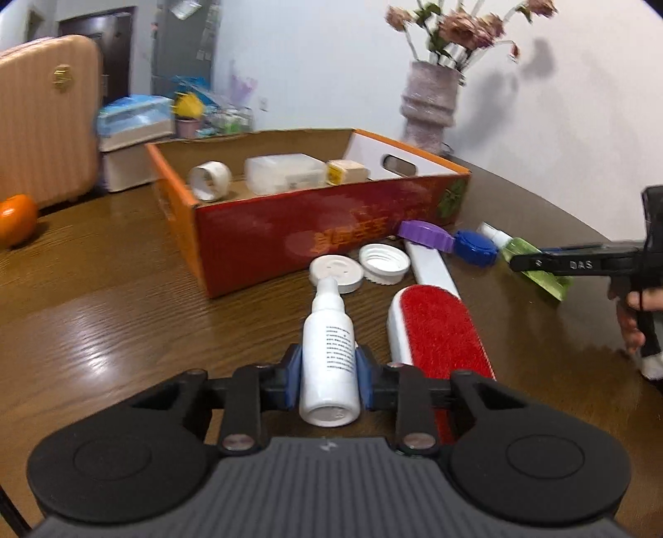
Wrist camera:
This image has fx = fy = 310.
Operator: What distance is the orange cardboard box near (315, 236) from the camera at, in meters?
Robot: Around 0.237 meters.
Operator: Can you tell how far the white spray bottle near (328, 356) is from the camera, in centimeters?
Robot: Around 13.2 centimeters.
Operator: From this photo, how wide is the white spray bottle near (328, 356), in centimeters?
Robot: Around 2.5 centimeters.
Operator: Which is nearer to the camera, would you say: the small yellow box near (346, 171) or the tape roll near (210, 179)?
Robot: The tape roll.
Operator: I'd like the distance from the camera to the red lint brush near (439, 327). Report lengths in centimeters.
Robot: Around 17.0 centimeters.
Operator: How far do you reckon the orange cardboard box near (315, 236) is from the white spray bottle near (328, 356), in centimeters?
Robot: Around 12.4 centimeters.
